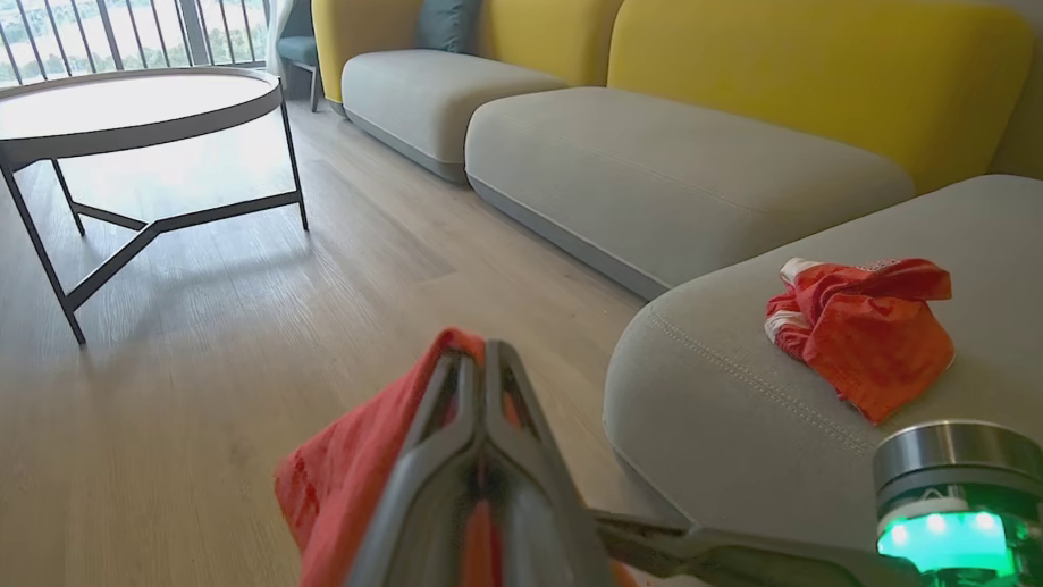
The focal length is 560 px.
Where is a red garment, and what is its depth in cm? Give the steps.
Location: (851, 323)
Edge pixels: (859, 268), (859, 410)
Apparent size = 410 − 268 = 142 px
Actual size ≈ 13.5 cm
Distance from the camera = focal length × actual size ÷ apparent size = 560 × 13.5 ÷ 142 = 53.2 cm
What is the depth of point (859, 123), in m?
1.36
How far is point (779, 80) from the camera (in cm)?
151.9
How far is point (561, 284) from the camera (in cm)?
143.3
